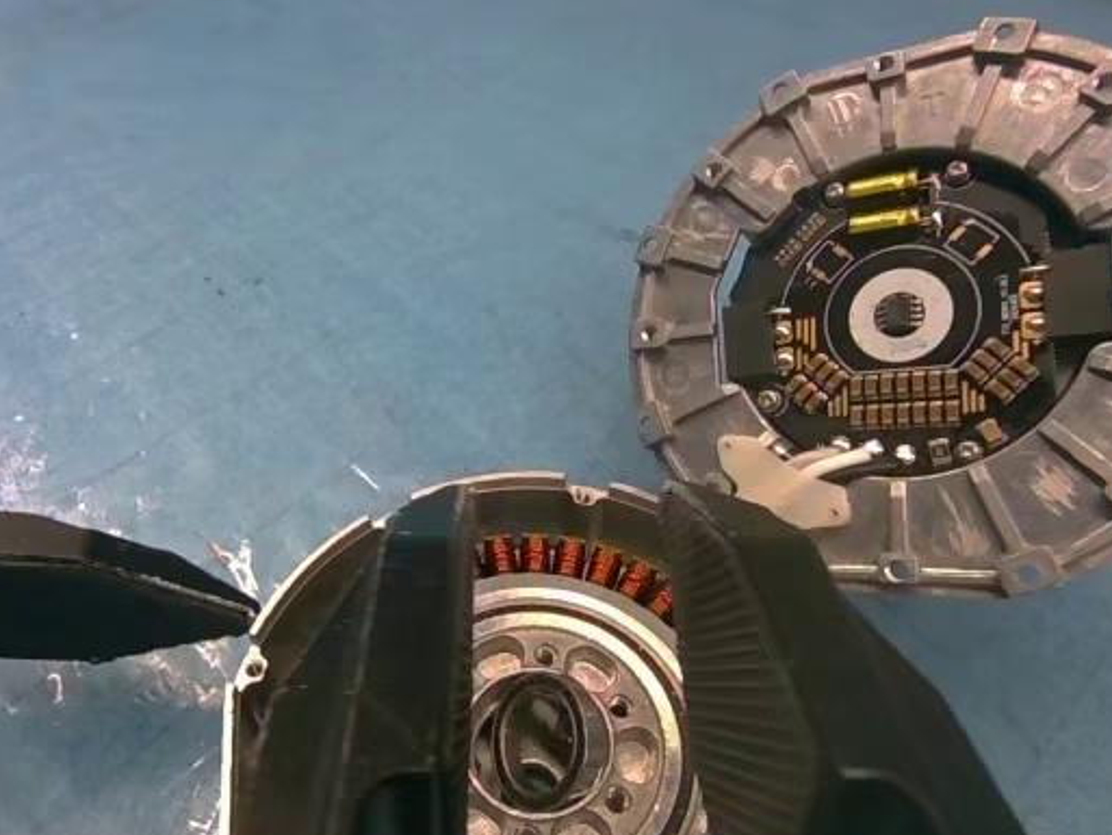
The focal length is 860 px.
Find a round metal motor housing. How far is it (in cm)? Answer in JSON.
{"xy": [1024, 504], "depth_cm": 11.6}
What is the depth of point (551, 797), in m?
0.121
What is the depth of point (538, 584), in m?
0.139
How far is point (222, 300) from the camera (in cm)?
23.4
